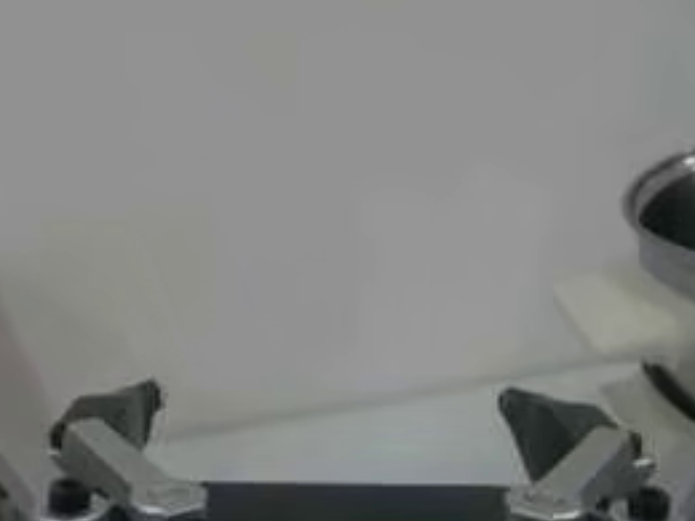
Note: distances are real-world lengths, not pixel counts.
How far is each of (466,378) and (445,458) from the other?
11.2 cm

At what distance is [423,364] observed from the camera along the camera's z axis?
75.7cm

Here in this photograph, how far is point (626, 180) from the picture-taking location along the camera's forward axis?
0.710 metres

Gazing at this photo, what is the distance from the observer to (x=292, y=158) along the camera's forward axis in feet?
2.349

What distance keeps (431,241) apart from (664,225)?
0.295 metres

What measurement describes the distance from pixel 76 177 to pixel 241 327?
189 millimetres

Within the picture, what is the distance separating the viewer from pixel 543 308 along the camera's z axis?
74.0 cm

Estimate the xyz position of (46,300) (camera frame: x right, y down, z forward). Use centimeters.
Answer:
(-26.2, 3.4, 75.6)

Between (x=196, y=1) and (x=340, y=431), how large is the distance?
365mm

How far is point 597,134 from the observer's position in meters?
0.701

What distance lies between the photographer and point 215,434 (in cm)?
76.3

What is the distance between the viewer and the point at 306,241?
0.734 metres

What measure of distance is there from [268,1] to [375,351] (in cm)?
30.3

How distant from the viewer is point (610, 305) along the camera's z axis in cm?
37.9

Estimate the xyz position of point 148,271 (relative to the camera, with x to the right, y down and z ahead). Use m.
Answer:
(-0.171, 0.008, 0.746)

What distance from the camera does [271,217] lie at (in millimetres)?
730

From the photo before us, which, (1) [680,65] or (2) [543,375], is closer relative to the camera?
(1) [680,65]

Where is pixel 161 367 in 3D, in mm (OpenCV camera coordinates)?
(-163, 92, 767)

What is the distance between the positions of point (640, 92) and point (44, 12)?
1.582ft

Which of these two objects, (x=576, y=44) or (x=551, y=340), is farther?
(x=551, y=340)
